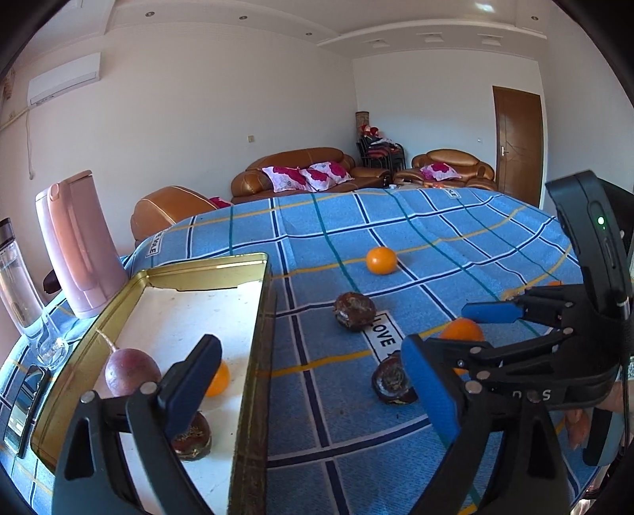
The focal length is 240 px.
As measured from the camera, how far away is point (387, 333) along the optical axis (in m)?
0.212

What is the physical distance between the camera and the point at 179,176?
2.076 metres

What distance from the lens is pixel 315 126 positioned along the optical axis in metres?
3.210

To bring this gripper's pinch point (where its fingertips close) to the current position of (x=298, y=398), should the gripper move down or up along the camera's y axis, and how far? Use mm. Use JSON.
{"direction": "down", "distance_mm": 61}

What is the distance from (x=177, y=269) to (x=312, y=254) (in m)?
0.189

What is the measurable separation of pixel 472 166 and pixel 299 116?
264.1cm

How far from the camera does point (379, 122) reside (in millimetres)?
3672

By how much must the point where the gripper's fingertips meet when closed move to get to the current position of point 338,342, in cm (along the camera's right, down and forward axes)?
(2.6, 2.9, 8.1)

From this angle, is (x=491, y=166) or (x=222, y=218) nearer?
(x=222, y=218)

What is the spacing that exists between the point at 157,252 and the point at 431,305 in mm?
428

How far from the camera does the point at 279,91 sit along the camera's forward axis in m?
2.572

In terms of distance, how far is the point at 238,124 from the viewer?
92.94 inches

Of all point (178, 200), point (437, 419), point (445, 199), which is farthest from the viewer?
point (178, 200)

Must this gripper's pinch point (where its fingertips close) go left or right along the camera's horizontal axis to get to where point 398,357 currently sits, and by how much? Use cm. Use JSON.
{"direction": "right", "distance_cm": 6.3}

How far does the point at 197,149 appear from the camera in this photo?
2117mm

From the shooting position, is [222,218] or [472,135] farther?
[472,135]

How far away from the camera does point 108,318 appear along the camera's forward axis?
0.203m

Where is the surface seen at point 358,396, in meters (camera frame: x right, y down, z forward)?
(0.036, 0.093, 0.159)

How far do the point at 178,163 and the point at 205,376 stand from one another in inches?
101.76

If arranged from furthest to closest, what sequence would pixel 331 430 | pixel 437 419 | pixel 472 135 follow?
pixel 472 135, pixel 331 430, pixel 437 419

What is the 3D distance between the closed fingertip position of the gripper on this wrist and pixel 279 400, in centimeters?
7.6

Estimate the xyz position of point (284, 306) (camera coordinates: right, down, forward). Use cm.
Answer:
(-2.8, 3.9, 26.9)

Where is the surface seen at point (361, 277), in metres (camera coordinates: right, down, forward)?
(0.066, 0.009, 0.302)

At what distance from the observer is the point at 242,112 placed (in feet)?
7.674

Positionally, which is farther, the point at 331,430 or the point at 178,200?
the point at 178,200

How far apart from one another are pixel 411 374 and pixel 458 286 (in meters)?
0.213

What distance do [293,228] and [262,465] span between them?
341mm
